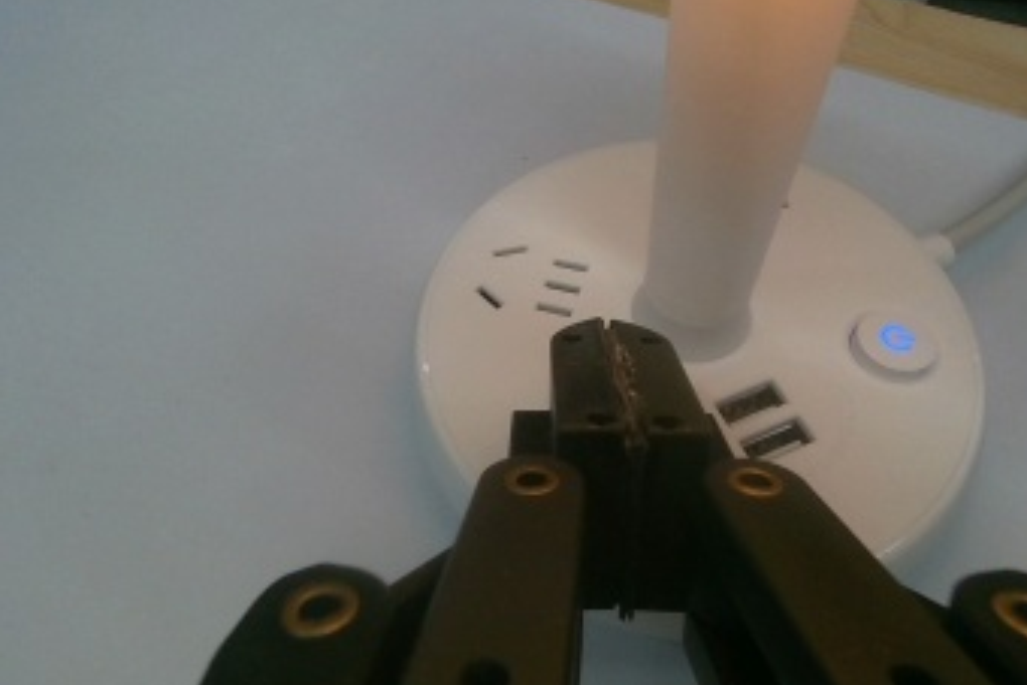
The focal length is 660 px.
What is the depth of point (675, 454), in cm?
7.3
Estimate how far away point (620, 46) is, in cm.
24.3
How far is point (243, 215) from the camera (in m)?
0.198
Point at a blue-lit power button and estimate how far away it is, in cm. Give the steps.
Location: (895, 345)
Edges: (852, 338), (935, 351)
Size in the image = √((935 − 852)² + (351 − 338)²) = 84 px
Physical size ≈ 1.6 cm
Distance = focal length × physical size ÷ size in the image = 660 × 1.6 ÷ 84 = 12.6 cm
